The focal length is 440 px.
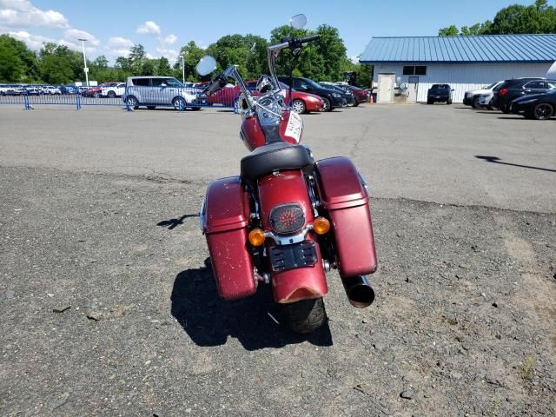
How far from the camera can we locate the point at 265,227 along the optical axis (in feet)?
8.07

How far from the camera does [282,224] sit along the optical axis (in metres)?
2.38

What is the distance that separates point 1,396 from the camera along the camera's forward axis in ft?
7.66

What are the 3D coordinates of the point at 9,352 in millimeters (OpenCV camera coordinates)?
(-1648, 881, 2703)

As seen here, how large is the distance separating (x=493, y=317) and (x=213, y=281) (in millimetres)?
2121

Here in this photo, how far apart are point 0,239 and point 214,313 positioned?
2.73 meters

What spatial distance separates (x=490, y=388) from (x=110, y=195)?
5.14 meters

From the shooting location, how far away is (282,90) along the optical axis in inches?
167

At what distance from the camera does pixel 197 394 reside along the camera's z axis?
7.73 ft

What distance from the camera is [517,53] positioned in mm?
38875

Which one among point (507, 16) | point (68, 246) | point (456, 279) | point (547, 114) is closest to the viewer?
point (456, 279)

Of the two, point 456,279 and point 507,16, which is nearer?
point 456,279

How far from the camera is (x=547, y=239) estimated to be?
14.4ft

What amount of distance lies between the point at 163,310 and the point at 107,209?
8.74 ft

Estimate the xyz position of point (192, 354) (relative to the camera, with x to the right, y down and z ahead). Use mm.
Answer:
(-528, 897, 2721)

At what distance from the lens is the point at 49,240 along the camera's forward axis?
4484 mm

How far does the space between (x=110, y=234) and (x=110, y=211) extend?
81 centimetres

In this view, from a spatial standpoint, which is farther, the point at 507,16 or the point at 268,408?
the point at 507,16

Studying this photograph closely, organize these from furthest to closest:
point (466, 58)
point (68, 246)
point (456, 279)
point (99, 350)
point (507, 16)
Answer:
point (507, 16)
point (466, 58)
point (68, 246)
point (456, 279)
point (99, 350)

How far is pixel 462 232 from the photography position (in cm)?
458

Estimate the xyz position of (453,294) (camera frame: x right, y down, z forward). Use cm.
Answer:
(134, 65, 335)

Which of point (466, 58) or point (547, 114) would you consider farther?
point (466, 58)

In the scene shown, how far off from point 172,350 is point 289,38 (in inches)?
118
